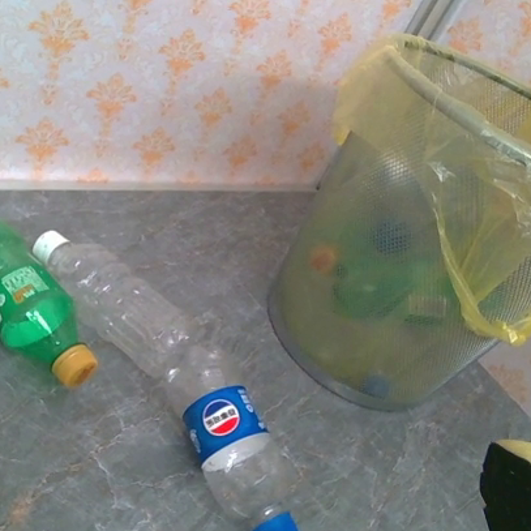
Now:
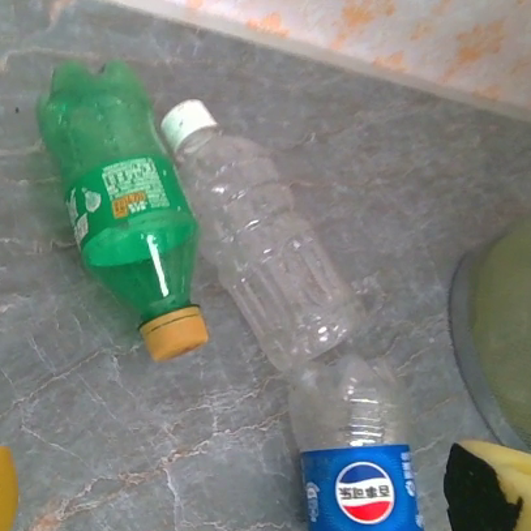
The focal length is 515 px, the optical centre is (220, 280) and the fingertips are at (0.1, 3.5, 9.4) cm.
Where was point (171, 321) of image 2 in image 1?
[69, 355]
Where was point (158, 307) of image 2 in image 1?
[58, 350]
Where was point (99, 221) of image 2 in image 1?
[7, 309]
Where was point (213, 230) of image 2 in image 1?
[83, 300]
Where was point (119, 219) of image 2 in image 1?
[19, 304]
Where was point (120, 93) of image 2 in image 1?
[0, 236]
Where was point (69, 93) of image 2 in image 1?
out of view
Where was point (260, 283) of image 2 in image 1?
[122, 322]
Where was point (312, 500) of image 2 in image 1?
[195, 440]
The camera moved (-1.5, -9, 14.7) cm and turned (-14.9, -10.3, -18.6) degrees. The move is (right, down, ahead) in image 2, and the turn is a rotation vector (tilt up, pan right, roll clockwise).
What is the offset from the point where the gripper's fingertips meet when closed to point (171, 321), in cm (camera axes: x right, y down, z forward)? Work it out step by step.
Match in image 1: (69, 355)
Lens distortion: small
Corrected for the turn = (69, 355) rotated by (14.9, 10.3, 18.6) degrees = (170, 186)
Parallax in y = 186 - 321 = -135 px
Pixels from centre = 186 - 280 = -94 px
Depth = (focal length * move down - pixels from centre * move ahead) / parallax = (515 * (-9) - (-94) * 14.7) / (-135) = (-4635 - (-1381.8)) / (-135) = -3253.2 / (-135) = 24.1 cm
Right of the camera = (x - centre x) * depth / focal length = (171 - 220) * 24.1 / 515 = -2.3 cm
Down from the camera = (y - centre y) * depth / focal length = (321 - 280) * 24.1 / 515 = 1.9 cm
From the fingertips = (right, down, depth) - fingertips = (-2.3, 1.9, 24.1) - (0.1, 3.5, 9.4) = (-2.4, -1.6, 14.7) cm
Between the fingers? no
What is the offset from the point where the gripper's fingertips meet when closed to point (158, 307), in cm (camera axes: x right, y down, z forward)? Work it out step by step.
Match in image 1: (58, 350)
Lens distortion: small
Corrected for the turn = (58, 350) rotated by (14.9, 10.3, 18.6) degrees = (161, 178)
Parallax in y = 178 - 307 = -129 px
Pixels from centre = 178 - 280 = -102 px
Depth = (focal length * move down - pixels from centre * move ahead) / parallax = (515 * (-9) - (-102) * 14.7) / (-129) = (-4635 - (-1499.4)) / (-129) = -3135.6 / (-129) = 24.3 cm
Right of the camera = (x - centre x) * depth / focal length = (158 - 220) * 24.3 / 515 = -2.9 cm
Down from the camera = (y - centre y) * depth / focal length = (307 - 280) * 24.3 / 515 = 1.3 cm
From the fingertips = (right, down, depth) - fingertips = (-2.9, 1.3, 24.3) - (0.1, 3.5, 9.4) = (-3.0, -2.2, 14.9) cm
Between the fingers? no
